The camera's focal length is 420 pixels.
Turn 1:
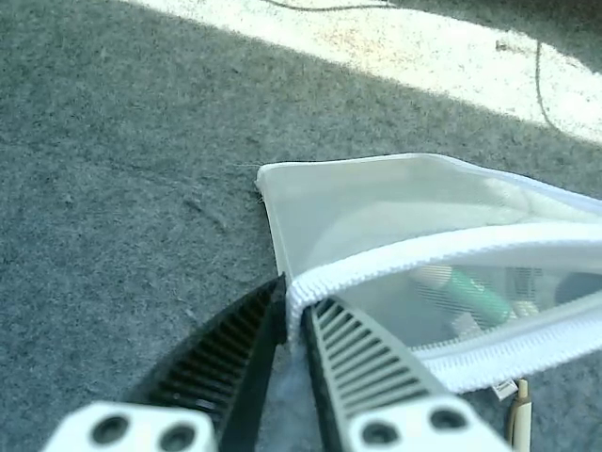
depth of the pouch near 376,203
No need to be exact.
Roughly 0.29 m.
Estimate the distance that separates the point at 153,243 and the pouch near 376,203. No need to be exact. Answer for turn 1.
Roughly 0.16 m.
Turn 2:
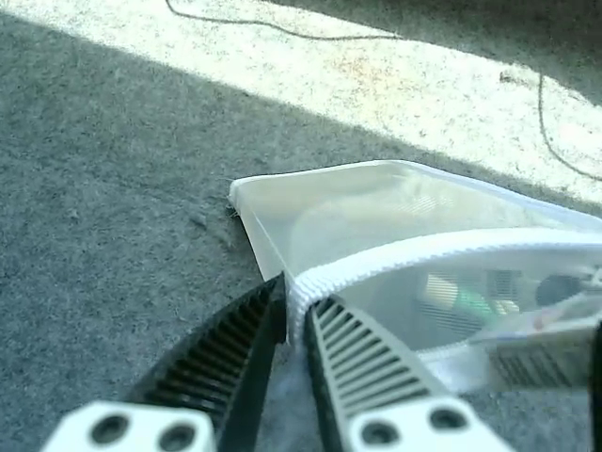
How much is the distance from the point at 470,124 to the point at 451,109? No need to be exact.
Roughly 0.02 m.
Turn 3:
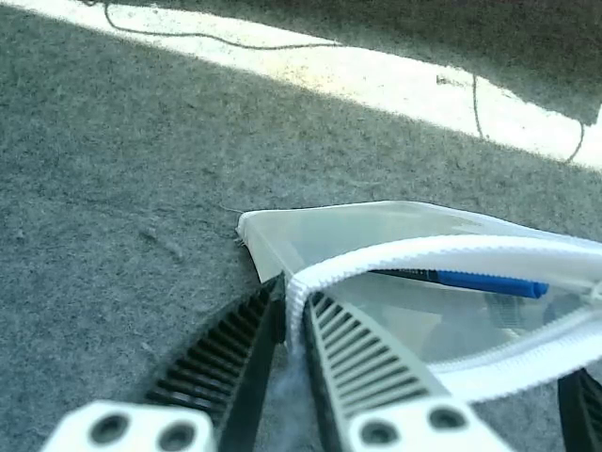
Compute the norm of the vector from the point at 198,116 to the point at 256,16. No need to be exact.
Roughly 0.10 m.
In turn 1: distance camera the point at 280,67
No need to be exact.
Roughly 0.32 m.
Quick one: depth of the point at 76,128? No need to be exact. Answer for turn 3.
Roughly 0.32 m.
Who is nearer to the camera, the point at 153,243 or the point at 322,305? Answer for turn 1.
The point at 322,305.
